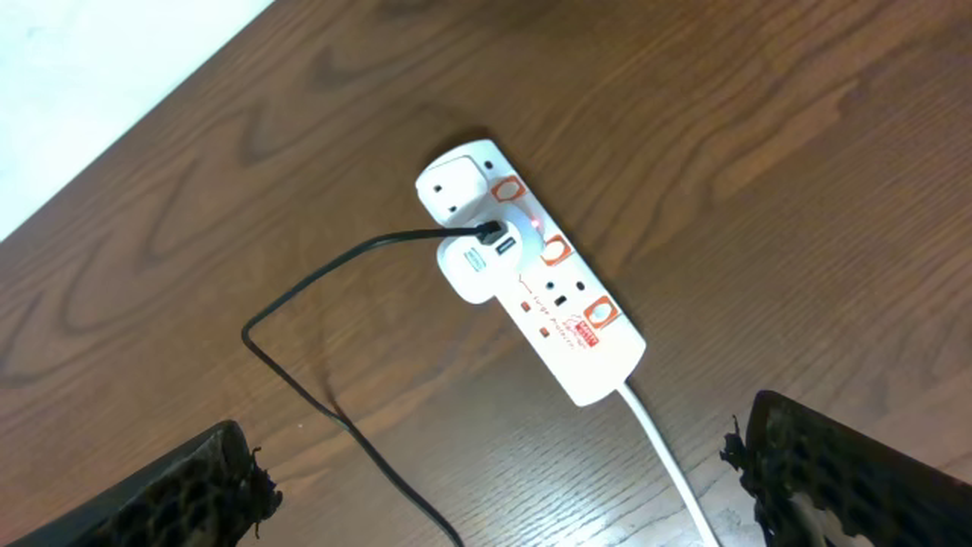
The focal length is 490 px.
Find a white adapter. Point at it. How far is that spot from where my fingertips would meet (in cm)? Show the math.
Where the fingertips would meet: at (480, 452), depth ≈ 9.5 cm
White adapter: at (521, 266), depth ≈ 33.0 cm
Ahead = object depth − fingertip depth = 33.0 − 9.5 = 23.5 cm
Right of the fingertips ≈ 2.7 cm
Down from the fingertips ≈ -3.8 cm
Distance = √(ahead² + right² + down²) = √(23.5² + 2.7² + (-3.8)²) = 24.0 cm
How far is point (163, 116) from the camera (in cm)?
43.5
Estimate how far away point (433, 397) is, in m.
0.388
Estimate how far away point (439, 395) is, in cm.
38.7
